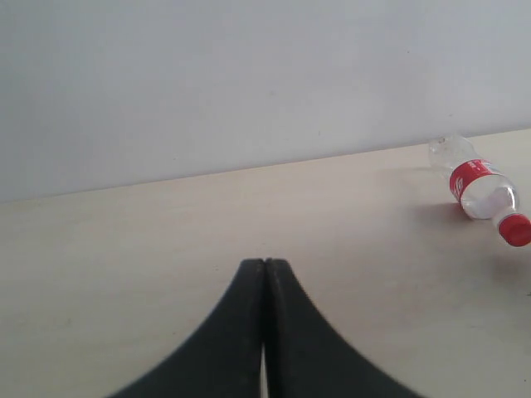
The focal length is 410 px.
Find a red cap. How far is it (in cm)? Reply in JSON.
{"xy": [515, 227], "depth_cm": 39.9}
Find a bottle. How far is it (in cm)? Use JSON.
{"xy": [487, 195], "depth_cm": 47.6}
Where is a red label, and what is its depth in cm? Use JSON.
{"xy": [470, 170], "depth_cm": 50.6}
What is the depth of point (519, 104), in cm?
75.3
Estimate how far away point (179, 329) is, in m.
0.386
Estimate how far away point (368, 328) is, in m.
0.370
